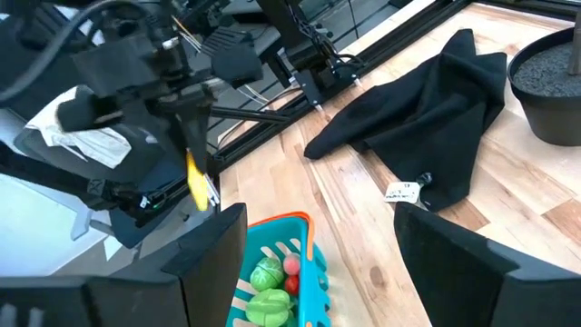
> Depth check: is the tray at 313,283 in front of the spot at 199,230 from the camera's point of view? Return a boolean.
False
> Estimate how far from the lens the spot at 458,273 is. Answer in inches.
Around 2.7 inches
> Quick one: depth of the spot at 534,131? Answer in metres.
Around 0.385 metres
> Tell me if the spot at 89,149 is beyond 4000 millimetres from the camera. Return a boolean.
False
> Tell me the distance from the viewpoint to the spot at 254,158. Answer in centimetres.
Around 73.3 centimetres
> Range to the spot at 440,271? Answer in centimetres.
Around 7.7 centimetres
